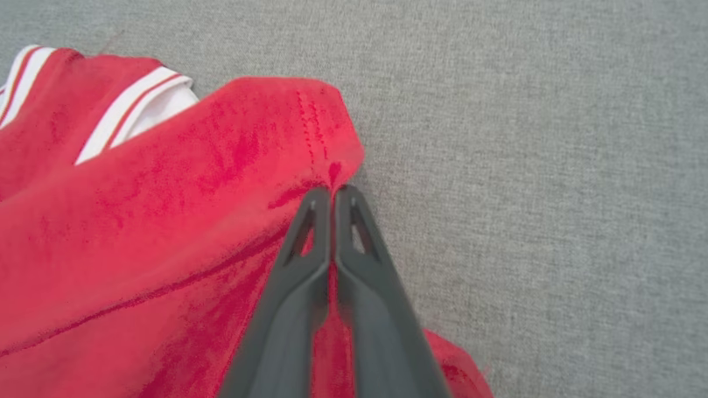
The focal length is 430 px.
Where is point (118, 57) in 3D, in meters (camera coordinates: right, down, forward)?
(-0.120, -0.072, 0.205)

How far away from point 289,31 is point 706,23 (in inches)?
7.68

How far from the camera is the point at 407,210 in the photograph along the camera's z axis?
0.179m

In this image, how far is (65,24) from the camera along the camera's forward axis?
0.235 metres

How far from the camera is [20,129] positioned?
0.567 ft

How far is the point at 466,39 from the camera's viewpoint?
0.672 ft

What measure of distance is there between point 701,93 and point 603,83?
39mm

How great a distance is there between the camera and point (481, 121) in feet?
0.620

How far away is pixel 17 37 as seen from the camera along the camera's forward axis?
0.235 meters

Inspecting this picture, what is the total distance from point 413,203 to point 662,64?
12.7cm

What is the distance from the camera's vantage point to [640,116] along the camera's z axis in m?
0.184

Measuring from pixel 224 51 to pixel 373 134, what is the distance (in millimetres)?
93

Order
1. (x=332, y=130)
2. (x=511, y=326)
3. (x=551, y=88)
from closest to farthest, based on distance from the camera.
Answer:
1. (x=332, y=130)
2. (x=511, y=326)
3. (x=551, y=88)

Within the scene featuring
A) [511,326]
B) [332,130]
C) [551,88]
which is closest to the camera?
[332,130]

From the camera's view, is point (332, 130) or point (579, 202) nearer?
point (332, 130)

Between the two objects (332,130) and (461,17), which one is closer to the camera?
(332,130)

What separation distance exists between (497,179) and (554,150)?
0.027 meters

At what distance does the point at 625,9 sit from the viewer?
205mm

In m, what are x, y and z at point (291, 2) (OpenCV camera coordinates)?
(-0.033, -0.106, 0.223)

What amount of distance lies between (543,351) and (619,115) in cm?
10.2

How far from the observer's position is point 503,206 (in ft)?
0.579

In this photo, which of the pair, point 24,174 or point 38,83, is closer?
point 24,174

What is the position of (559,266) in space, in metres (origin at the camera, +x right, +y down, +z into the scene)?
(0.076, 0.025, 0.168)
